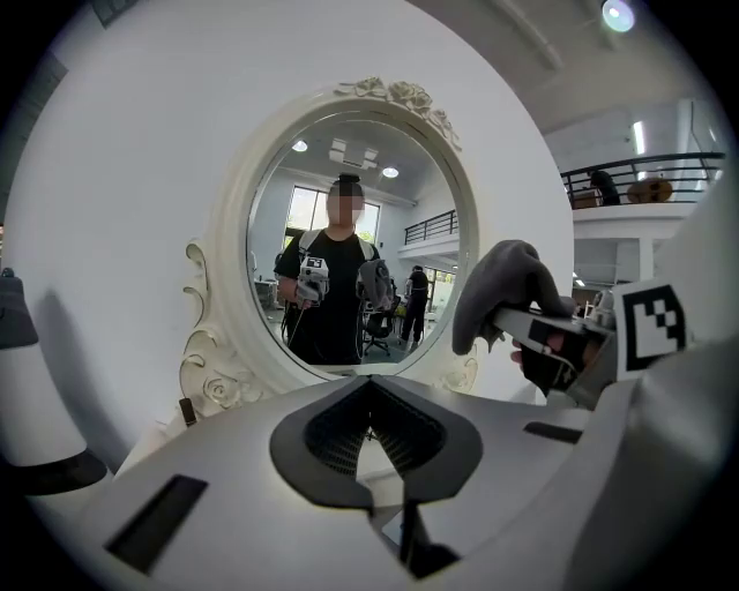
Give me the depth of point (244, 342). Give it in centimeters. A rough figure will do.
Point (244, 342) sits about 22 cm away.
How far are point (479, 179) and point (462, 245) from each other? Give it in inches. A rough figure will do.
roughly 7 in
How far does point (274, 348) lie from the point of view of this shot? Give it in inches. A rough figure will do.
About 10 in from the camera.
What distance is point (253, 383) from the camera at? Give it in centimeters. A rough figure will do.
The depth is 23 cm.
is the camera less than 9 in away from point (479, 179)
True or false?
false
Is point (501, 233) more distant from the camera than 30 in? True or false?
false
